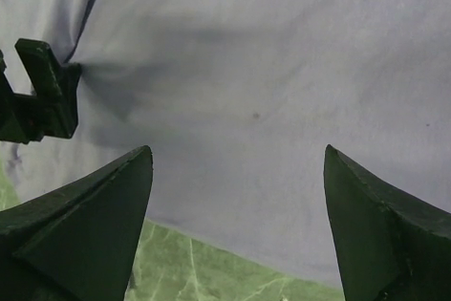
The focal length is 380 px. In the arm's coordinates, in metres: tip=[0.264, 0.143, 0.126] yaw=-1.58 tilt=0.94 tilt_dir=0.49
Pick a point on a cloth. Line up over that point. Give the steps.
Cloth: pixel (380, 36)
Spot straight below the gripper: (339, 126)
Gap right in the picture ≈ 0.024 m
Gap up in the picture ≈ 0.056 m
Picture right, in the arm's axes = (cos(yaw), sin(yaw)) = (cos(-1.58), sin(-1.58)) = (-0.009, -1.000)
Picture up, in the arm's axes = (-sin(yaw), cos(yaw)) = (1.000, -0.009)
Move = gap right · picture right + gap up · picture up = 0.024 · (-0.009, -1.000) + 0.056 · (1.000, -0.009) = (0.056, -0.025) m
Target = tip + move = (0.264, 0.143) + (0.056, -0.025) = (0.320, 0.118) m
Distance to move = √(0.056² + (-0.025)²) = 0.061 m
Lined up before moving (within 0.02 m)? 0.061 ≥ 0.02, so no
